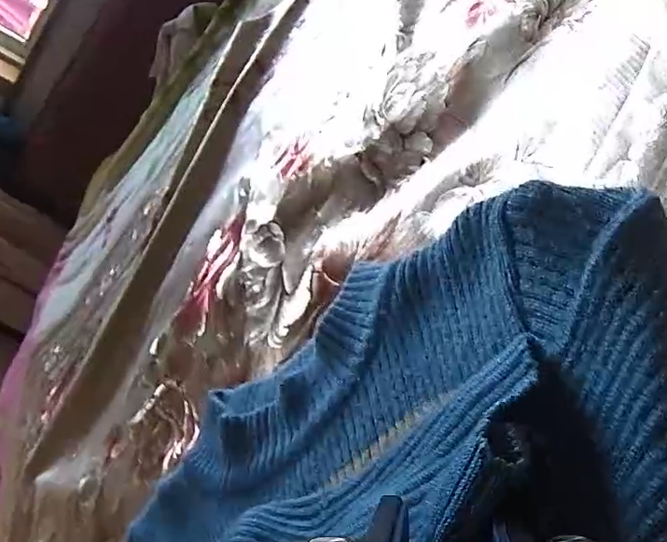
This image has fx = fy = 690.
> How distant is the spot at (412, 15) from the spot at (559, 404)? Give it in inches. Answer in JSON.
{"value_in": 13}
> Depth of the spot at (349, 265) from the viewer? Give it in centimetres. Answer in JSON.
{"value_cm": 33}
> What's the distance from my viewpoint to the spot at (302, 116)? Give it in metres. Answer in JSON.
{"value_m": 0.50}
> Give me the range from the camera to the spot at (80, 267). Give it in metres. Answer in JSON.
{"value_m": 1.18}
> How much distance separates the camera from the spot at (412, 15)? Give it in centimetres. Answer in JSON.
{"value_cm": 41}
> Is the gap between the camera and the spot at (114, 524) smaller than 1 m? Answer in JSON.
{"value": true}
